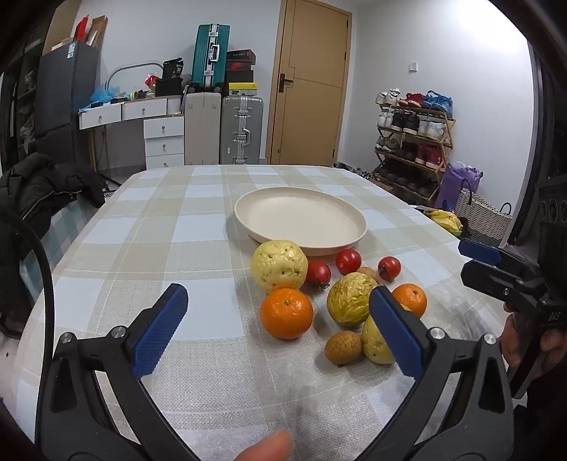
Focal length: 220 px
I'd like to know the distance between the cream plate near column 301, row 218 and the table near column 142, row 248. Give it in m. 0.286 m
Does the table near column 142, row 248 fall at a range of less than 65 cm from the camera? yes
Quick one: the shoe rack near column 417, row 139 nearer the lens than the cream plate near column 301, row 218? no
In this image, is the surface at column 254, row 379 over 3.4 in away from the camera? yes
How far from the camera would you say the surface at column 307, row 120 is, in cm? 281.1 cm
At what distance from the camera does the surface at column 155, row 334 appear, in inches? 2.6 in
